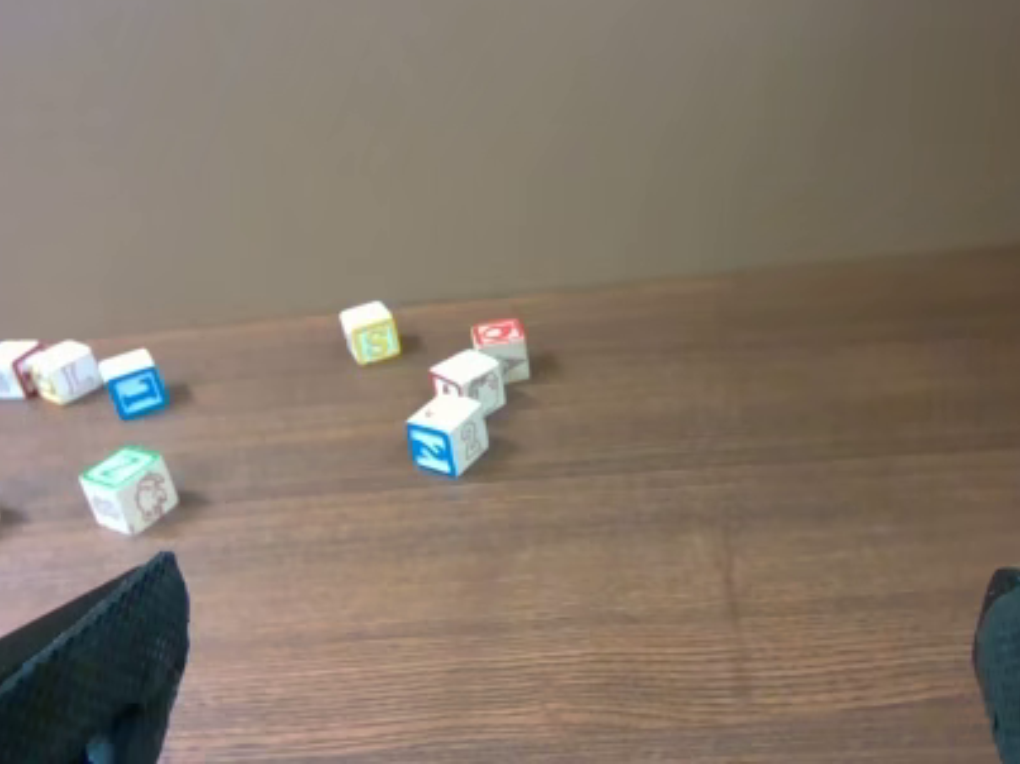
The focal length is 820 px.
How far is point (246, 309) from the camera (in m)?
0.644
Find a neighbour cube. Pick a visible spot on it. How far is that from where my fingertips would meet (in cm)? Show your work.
Where the fingertips would meet: at (579, 608), depth: about 9.5 cm
Neighbour cube: at (125, 484), depth: about 40.8 cm
Ahead = object depth - fingertip depth = 40.8 - 9.5 = 31.3 cm
Right of the fingertips: about -22.8 cm
Down from the fingertips: about 5.4 cm
Total distance = sqrt(ahead^2 + right^2 + down^2) = sqrt(31.3^2 + (-22.8)^2 + 5.4^2) = 39.1 cm
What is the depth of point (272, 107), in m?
0.579
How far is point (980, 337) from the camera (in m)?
0.518
